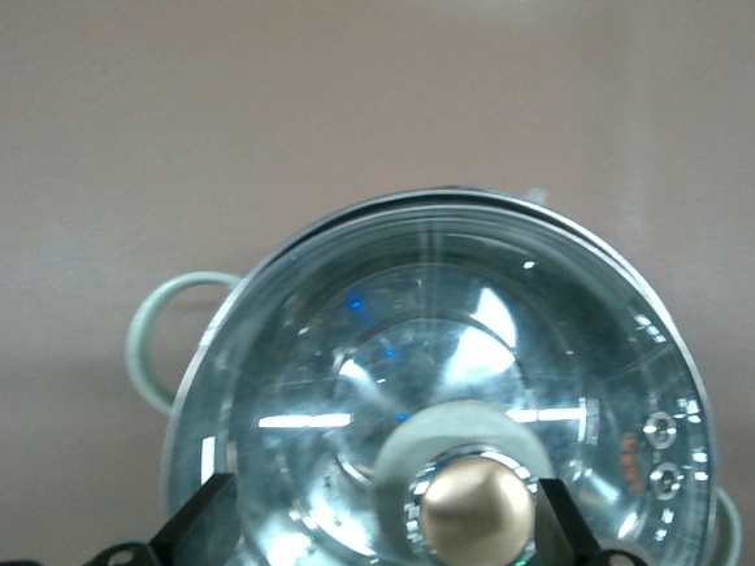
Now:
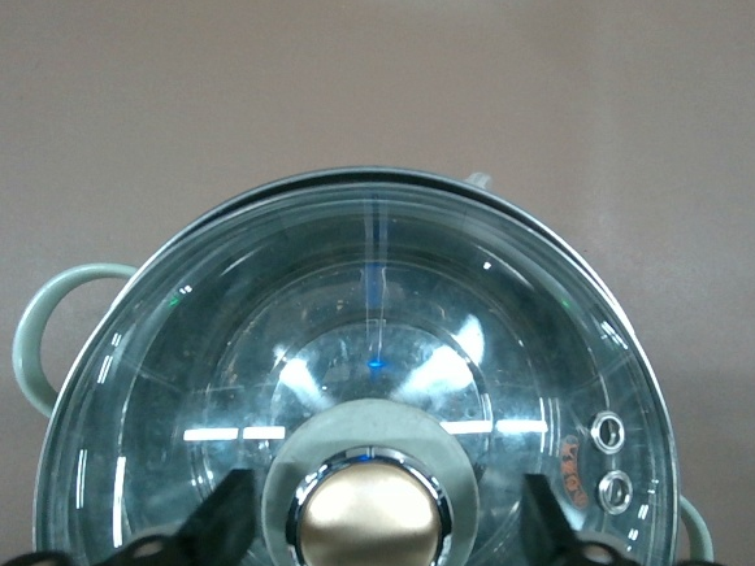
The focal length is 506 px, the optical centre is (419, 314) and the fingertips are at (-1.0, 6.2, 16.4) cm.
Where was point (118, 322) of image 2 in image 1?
[224, 332]
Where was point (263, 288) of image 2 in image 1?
[326, 290]
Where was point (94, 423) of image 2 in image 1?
[207, 421]
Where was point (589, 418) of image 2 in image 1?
[641, 416]
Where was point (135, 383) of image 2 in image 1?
[237, 385]
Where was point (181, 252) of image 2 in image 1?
[275, 272]
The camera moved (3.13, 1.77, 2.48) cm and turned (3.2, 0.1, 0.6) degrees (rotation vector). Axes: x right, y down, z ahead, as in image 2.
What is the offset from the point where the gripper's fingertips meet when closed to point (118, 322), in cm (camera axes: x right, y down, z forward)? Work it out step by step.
Same point in image 1: (224, 332)
Lens distortion: small
With the camera's turn undone = (224, 332) rotated by (-3.2, -0.1, -0.6) degrees = (223, 362)
Parallax in x = 223 - 118 = 105 px
Pixels from centre = 223 - 419 = -196 px
Depth = (focal length * move right - pixels from centre * move ahead) / parallax = (506 * 3.13 - (-196) * 2.48) / 105 = (1583.78 - (-486.08)) / 105 = 2069.86 / 105 = 19.7 cm
Right of the camera: about -11.9 cm
Down from the camera: about 0.3 cm
Offset = (right, down, depth) - fingertips = (-11.9, 0.3, 19.7) - (-1.0, 6.2, 16.4) = (-10.9, -5.9, 3.3) cm
Is that point where the fingertips would close? no
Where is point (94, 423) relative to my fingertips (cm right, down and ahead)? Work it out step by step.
Same point in image 1: (207, 421)
Lens distortion: small
With the camera's turn undone = (207, 421) rotated by (-3.2, -0.1, -0.6) degrees = (204, 453)
Parallax in x = 204 - 94 = 110 px
Pixels from centre = 204 - 419 = -215 px
Depth = (focal length * move right - pixels from centre * move ahead) / parallax = (506 * 3.13 - (-215) * 2.48) / 110 = (1583.78 - (-533.2)) / 110 = 2116.98 / 110 = 19.2 cm
Right of the camera: about -12.5 cm
Down from the camera: about 4.2 cm
Offset = (right, down, depth) - fingertips = (-12.5, 4.2, 19.2) - (-1.0, 6.2, 16.4) = (-11.5, -2.0, 2.8) cm
Is that point where the fingertips would close? no
